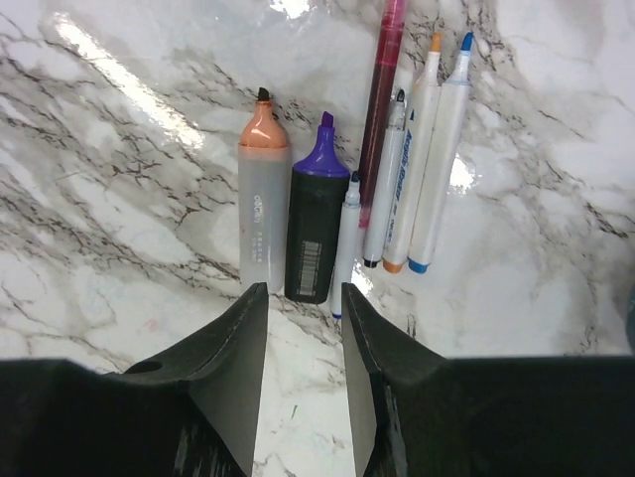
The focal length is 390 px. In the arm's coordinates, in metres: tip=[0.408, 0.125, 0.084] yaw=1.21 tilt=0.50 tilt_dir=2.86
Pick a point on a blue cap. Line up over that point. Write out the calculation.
Blue cap: at (420, 268)
Where the gripper would land: (312, 243)
Offset right in the image ≈ 0.056 m
Offset up in the image ≈ -0.014 m
Image right, in the arm's axes = (cos(yaw), sin(yaw)) = (cos(1.21), sin(1.21)) = (0.353, 0.936)
Image up, in the arm's axes = (-sin(yaw), cos(yaw)) = (-0.936, 0.353)
Move = offset right * image right + offset up * image up = 0.056 * (0.353, 0.936) + (-0.014) * (-0.936, 0.353) = (0.033, 0.047) m
Target = tip + move = (0.408, 0.125) + (0.033, 0.047) = (0.441, 0.172) m
Distance to move = sqrt(0.033^2 + 0.047^2) = 0.057 m
Lined up before the move (within 0.02 m)? 0.057 >= 0.02, so no
